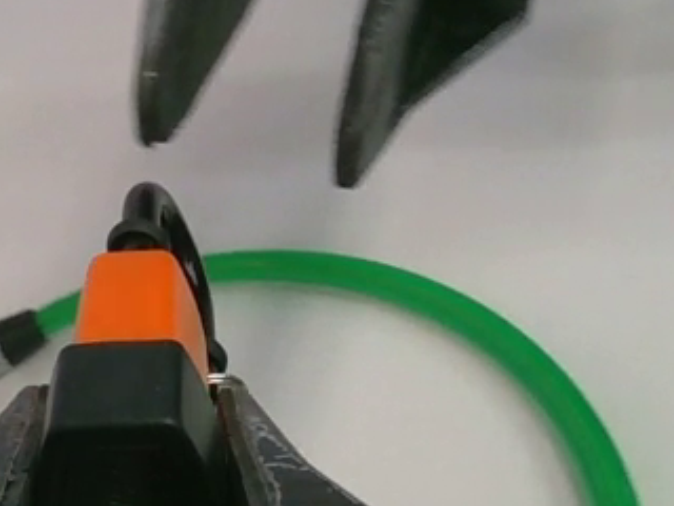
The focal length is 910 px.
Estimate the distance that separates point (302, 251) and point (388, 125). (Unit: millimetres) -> 227 mm
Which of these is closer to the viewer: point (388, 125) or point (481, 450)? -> point (388, 125)
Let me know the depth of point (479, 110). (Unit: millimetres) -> 430 mm
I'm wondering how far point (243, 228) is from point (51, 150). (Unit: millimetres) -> 154 mm
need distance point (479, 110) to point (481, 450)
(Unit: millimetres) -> 183 mm
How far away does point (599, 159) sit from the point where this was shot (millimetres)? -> 389 mm
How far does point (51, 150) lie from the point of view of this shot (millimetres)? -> 494 mm
